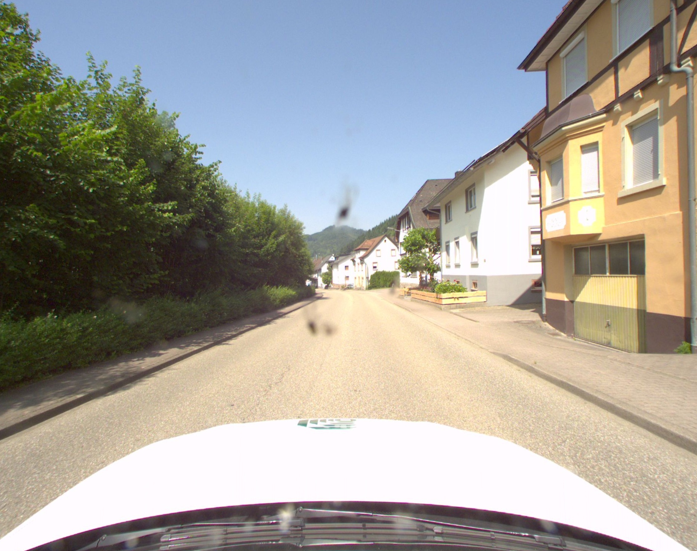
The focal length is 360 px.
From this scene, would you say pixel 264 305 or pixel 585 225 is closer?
pixel 585 225

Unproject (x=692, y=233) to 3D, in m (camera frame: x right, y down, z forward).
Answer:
(6.67, -0.80, 7.58)

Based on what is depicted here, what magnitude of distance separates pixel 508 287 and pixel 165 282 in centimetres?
1643

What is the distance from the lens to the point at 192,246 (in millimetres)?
13914

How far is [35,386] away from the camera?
5.83 meters

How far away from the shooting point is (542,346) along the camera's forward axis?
27.9ft

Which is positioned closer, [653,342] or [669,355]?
[669,355]

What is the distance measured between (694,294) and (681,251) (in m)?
0.93

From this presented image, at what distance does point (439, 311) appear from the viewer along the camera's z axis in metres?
18.4

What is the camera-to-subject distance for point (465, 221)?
2277 centimetres

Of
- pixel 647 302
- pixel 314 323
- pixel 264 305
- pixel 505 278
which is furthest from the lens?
pixel 264 305

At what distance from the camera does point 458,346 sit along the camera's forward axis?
9.04 m

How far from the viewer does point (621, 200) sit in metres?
9.61

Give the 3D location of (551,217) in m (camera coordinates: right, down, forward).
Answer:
(6.26, -1.75, 11.77)

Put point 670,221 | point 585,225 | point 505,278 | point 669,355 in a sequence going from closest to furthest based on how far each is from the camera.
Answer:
1. point 669,355
2. point 670,221
3. point 585,225
4. point 505,278

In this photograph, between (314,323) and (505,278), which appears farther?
(505,278)

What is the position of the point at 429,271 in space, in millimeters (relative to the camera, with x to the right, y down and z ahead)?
(6969, -362, 32227)

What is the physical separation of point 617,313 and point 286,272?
110ft

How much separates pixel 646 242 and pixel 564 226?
248cm

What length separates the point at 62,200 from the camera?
778 centimetres

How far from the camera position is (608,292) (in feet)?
34.5

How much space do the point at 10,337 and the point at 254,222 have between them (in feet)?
85.1

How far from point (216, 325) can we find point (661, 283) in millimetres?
13504
